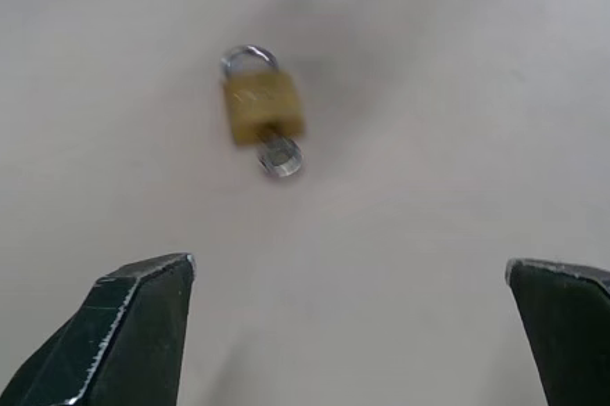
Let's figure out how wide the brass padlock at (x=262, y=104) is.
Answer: 0.9 in, roughly.
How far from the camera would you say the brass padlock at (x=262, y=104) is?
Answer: Its depth is about 6.9 in.
